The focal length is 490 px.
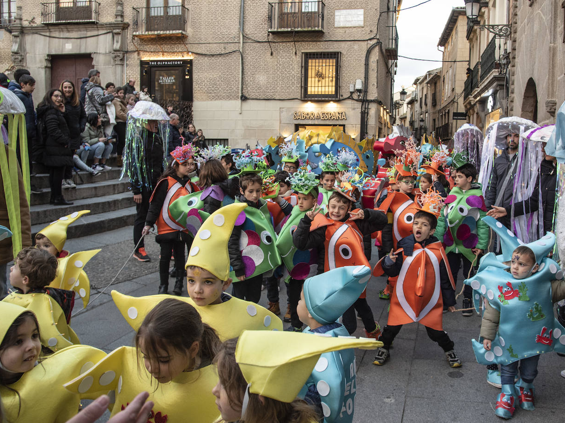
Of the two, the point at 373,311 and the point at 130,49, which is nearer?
the point at 373,311

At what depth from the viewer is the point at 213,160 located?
5162 mm

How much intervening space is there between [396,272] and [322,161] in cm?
180

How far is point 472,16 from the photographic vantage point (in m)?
12.8

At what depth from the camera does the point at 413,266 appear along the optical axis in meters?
4.00

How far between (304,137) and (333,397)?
754cm

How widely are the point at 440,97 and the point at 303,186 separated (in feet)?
143

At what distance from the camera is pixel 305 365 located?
1415 millimetres

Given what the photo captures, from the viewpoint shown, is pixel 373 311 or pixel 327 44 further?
pixel 327 44

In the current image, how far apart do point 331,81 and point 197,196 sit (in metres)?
16.7

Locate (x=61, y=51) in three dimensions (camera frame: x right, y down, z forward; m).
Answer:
(-9.81, -7.10, 21.88)

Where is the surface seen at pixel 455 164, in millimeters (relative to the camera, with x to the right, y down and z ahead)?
(2017, -548, 5695)

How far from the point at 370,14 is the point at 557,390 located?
1940 centimetres

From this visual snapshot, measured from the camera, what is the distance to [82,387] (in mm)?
1946

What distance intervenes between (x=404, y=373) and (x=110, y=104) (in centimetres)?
997

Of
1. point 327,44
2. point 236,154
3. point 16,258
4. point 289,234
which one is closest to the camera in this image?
point 16,258

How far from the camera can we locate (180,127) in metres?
13.4

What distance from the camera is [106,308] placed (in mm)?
5226

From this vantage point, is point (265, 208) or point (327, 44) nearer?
point (265, 208)

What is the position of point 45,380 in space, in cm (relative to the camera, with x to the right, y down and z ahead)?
(-100, 71, 208)

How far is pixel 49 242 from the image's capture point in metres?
3.65

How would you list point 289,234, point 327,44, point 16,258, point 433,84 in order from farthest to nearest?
point 433,84, point 327,44, point 289,234, point 16,258

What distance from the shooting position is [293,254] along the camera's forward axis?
4.51m
